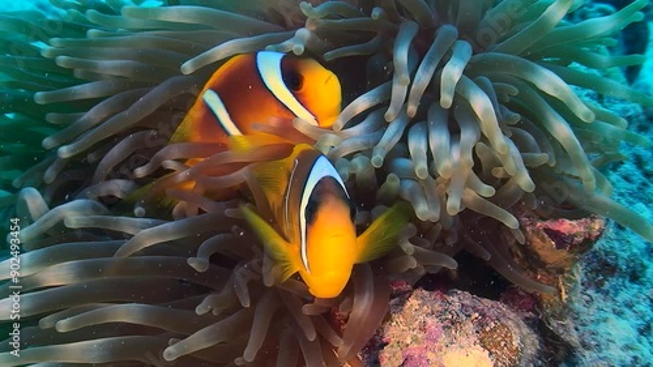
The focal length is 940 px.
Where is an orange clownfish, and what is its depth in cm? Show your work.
Location: (261, 97)
Opposite edges: (170, 139), (337, 79)
Span in pixels = sqrt((337 - 170)**2 + (139 - 79)**2) = 177 px
Physical span ~ 9.5 cm
Depth = focal length * physical span / span in pixels = 940 * 9.5 / 177 = 50.5 cm
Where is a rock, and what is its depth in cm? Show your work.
Location: (452, 333)
Opposite edges: (379, 332), (538, 337)
Span in pixels = sqrt((538 - 379)**2 + (337 - 332)**2) = 159 px
Physical span ~ 8.1 cm
Depth = focal length * physical span / span in pixels = 940 * 8.1 / 159 = 47.9 cm
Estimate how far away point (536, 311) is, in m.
0.54
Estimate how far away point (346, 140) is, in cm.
48.2
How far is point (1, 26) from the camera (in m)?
0.65
